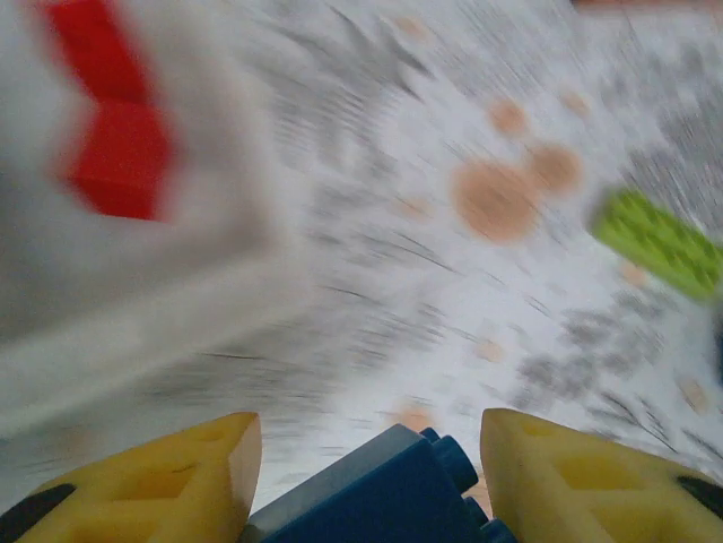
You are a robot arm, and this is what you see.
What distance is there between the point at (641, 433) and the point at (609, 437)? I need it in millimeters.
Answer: 16 millimeters
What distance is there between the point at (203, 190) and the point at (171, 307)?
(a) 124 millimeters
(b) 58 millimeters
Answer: (b) 58 millimeters
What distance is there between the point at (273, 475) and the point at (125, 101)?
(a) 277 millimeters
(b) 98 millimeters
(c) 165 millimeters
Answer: (c) 165 millimeters
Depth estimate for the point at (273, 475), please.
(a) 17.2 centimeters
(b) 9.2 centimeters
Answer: (a) 17.2 centimeters
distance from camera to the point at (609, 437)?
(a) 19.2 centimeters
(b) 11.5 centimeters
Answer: (a) 19.2 centimeters
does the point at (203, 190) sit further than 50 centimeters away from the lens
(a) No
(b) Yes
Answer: (a) No
